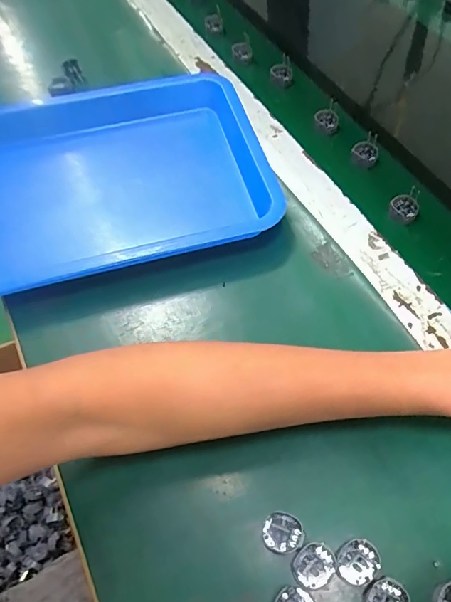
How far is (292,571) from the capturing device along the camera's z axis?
241 millimetres

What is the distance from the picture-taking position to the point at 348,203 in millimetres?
444

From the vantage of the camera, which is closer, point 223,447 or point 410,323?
point 223,447

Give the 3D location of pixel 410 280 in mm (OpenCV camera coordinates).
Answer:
(171, -17, 379)

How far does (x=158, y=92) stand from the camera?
0.546m

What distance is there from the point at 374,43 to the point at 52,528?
58.86 inches

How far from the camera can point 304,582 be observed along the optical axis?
236 mm

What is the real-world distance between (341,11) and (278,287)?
3.023ft

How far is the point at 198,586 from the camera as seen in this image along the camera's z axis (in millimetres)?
251

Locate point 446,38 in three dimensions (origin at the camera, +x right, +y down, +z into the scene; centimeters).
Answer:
(52.4, -60.4, 104.4)

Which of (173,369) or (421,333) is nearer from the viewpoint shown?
(173,369)

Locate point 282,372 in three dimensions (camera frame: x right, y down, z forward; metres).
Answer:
(0.036, 0.045, 0.250)

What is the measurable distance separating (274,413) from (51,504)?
634mm

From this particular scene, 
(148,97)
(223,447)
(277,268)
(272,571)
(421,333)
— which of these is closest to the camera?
(272,571)

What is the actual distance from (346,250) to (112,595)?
338 mm

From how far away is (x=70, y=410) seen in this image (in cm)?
23.5

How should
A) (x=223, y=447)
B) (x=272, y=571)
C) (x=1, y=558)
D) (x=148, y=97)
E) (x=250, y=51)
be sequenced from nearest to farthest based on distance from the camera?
(x=272, y=571) → (x=223, y=447) → (x=148, y=97) → (x=250, y=51) → (x=1, y=558)

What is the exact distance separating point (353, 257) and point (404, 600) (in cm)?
28.1

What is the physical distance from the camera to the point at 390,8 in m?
1.248

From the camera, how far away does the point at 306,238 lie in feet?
1.360

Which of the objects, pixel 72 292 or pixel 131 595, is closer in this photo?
pixel 131 595

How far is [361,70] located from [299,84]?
97.1 centimetres

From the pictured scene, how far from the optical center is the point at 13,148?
21.92 inches
